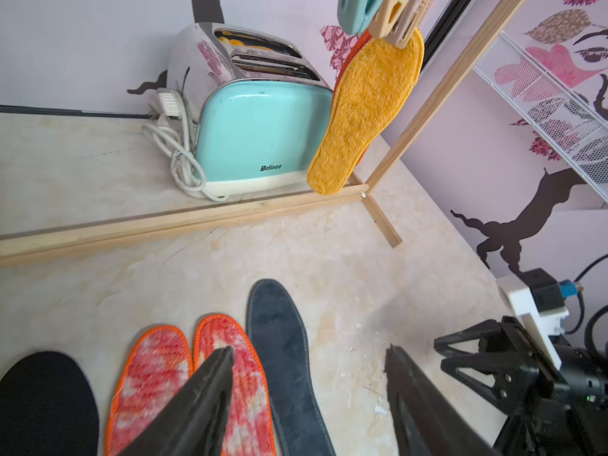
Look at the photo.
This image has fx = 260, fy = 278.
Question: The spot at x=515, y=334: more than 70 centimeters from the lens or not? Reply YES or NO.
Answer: NO.

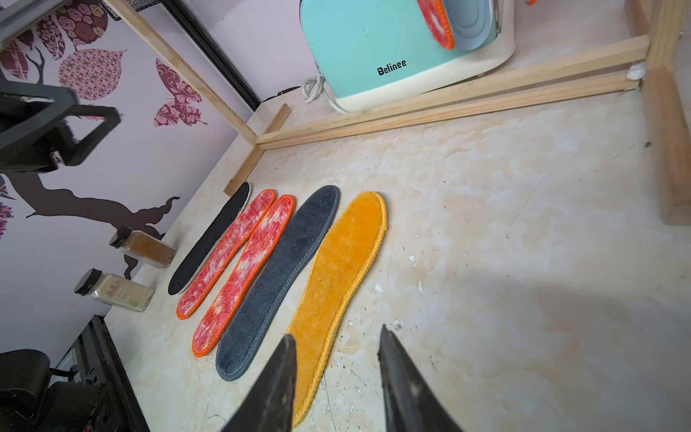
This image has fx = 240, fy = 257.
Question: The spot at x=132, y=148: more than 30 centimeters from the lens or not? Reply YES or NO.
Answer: YES.

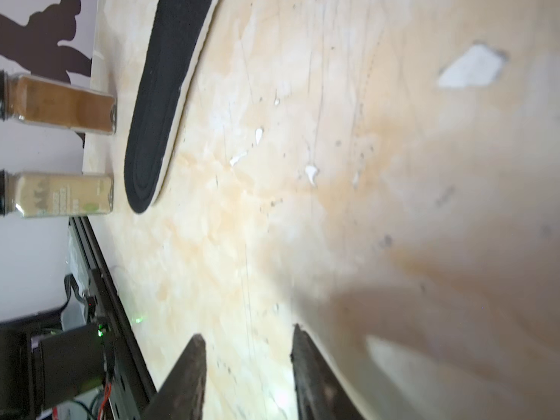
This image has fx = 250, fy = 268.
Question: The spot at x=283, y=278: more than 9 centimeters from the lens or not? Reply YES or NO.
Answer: YES.

